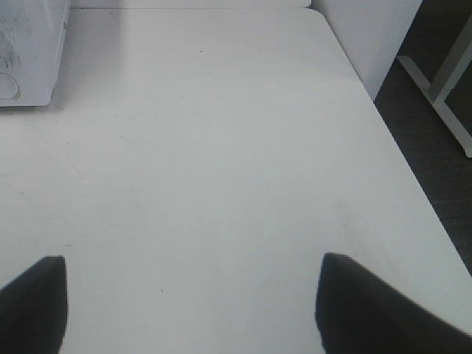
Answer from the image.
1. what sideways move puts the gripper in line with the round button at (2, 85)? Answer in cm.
19.7 cm left
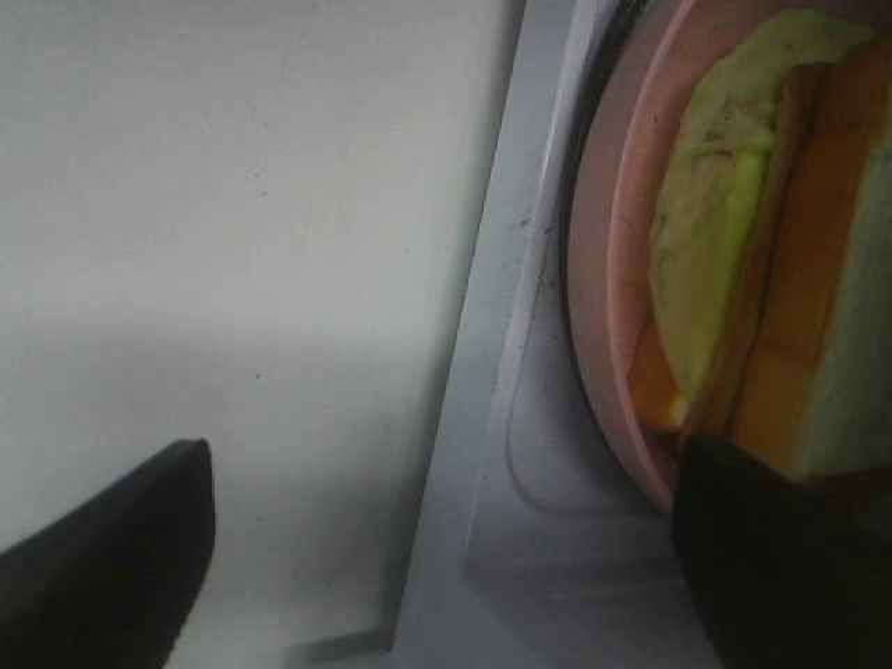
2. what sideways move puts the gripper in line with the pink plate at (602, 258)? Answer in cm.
4.2 cm right
